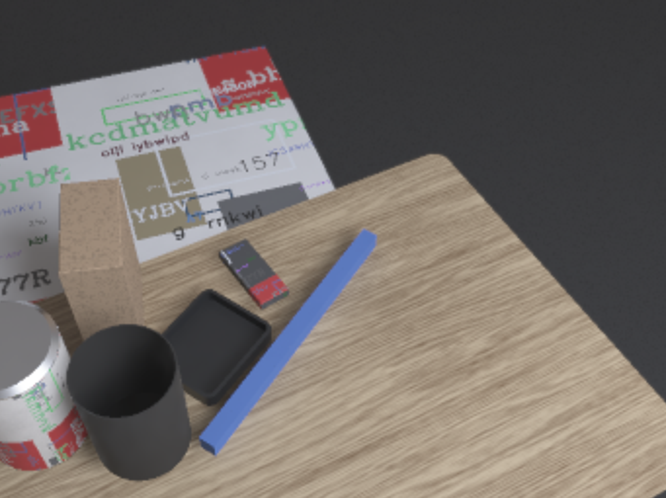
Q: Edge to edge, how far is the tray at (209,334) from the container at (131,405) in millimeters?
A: ~11 millimetres.
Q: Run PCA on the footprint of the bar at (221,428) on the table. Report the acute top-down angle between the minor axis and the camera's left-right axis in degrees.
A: ~28°.
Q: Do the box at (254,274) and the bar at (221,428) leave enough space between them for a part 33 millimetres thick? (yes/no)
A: No.
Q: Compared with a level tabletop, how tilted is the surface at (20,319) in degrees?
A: ~0°.
